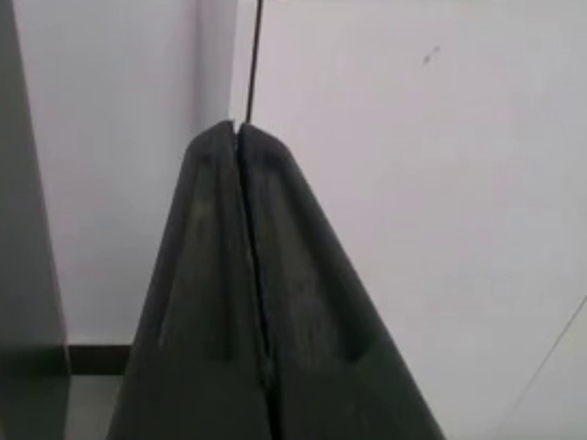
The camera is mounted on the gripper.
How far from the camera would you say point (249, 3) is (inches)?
It's about 10.9 in away.
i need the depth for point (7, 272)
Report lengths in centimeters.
51.6 cm, roughly.
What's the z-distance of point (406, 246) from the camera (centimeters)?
It's about 40.0 cm away.
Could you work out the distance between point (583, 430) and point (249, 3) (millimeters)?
Just about 476 mm.
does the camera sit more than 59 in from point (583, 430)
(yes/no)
No
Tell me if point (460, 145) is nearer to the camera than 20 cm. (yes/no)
No
